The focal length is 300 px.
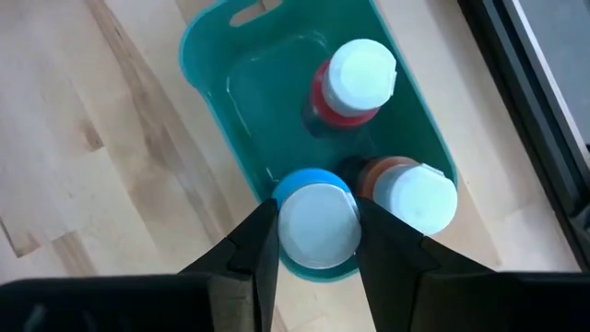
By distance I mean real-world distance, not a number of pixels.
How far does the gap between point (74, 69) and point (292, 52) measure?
152mm

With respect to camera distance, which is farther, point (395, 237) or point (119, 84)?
point (119, 84)

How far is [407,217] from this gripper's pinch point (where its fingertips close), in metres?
0.033

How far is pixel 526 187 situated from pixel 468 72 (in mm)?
97

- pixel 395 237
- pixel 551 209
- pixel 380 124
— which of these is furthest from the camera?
pixel 551 209

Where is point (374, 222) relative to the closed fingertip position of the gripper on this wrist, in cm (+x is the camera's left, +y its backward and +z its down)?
(-1.2, 2.4, -0.2)

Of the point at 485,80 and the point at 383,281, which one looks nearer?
the point at 383,281

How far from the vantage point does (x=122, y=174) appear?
0.683ft

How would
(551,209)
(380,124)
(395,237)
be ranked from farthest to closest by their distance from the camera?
(551,209) → (380,124) → (395,237)

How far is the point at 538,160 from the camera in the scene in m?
0.217

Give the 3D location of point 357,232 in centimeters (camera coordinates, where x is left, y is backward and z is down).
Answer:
(-2.0, -9.4, 2.2)

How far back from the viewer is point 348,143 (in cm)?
21.3

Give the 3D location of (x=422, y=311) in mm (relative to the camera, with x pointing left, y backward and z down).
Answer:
(-27, -61, 30)

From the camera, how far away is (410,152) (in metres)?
0.182

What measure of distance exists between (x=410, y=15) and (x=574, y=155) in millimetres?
151

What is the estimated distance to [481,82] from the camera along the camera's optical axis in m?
0.220

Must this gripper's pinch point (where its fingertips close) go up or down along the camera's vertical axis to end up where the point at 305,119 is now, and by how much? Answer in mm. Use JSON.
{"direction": "up", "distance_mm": 47}

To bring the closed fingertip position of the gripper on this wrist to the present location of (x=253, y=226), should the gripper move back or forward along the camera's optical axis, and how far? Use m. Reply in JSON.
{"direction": "back", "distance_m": 0.028}

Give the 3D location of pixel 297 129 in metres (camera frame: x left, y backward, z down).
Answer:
(-0.003, -0.212, -0.024)

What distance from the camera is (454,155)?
0.721 feet

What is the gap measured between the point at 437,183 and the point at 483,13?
0.539 feet

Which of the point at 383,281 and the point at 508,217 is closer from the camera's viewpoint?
the point at 383,281

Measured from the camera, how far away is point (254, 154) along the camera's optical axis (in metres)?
0.208

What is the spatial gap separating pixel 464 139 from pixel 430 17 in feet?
0.305

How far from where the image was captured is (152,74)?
20.8cm

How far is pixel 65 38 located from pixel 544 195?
0.364m

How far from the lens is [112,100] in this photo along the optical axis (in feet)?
0.680
